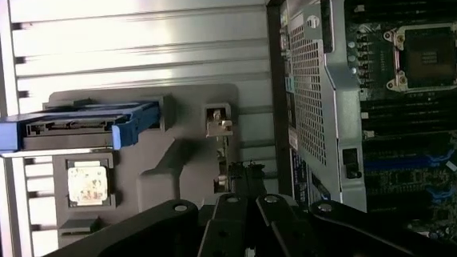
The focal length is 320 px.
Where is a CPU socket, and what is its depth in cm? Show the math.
Location: (430, 52)
Edge pixels: (426, 25), (429, 90)
Size in pixels = sqrt((429 - 426)**2 + (90 - 25)**2) = 65 px
True size ~ 7.3 cm
Distance from the camera = focal length * true size / size in pixels = 320 * 7.3 / 65 = 35.9 cm
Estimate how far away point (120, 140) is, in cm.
20.5
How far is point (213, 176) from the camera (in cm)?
36.9
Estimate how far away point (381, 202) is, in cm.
35.8
